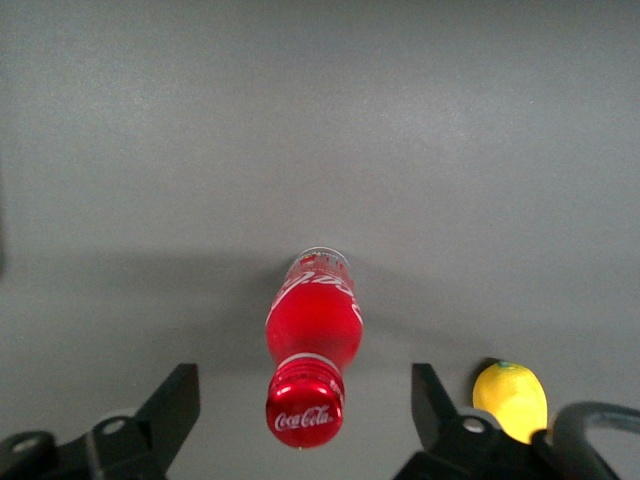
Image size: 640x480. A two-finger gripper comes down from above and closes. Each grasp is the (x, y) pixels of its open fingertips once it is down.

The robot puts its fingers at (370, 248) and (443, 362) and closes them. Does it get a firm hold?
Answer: No

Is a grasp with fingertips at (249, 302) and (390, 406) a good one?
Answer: Yes

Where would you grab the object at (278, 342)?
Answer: [[249, 346], [372, 355]]

